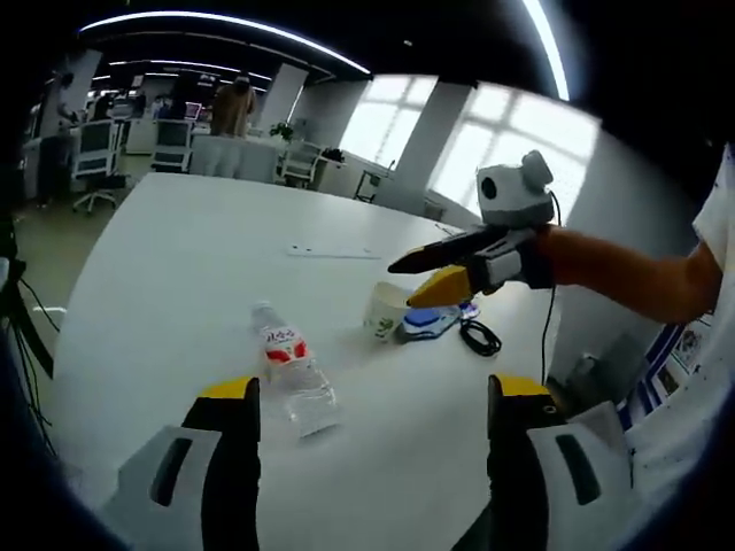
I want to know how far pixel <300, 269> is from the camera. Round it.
19 in
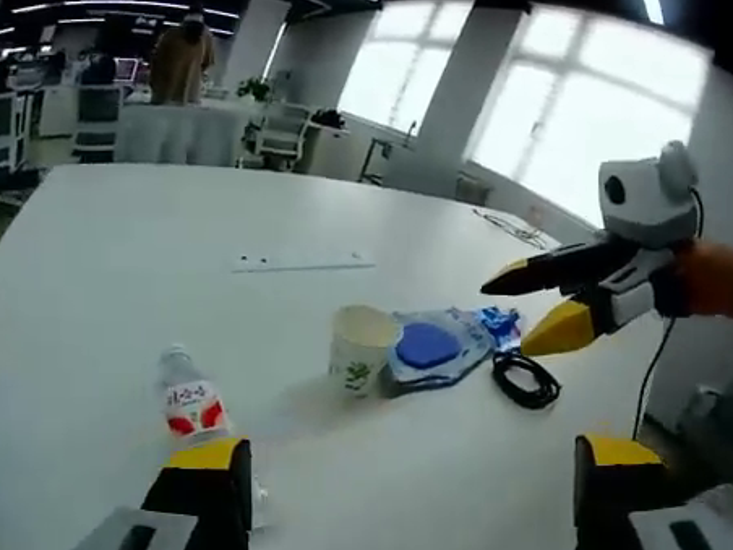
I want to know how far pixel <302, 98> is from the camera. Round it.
200 in
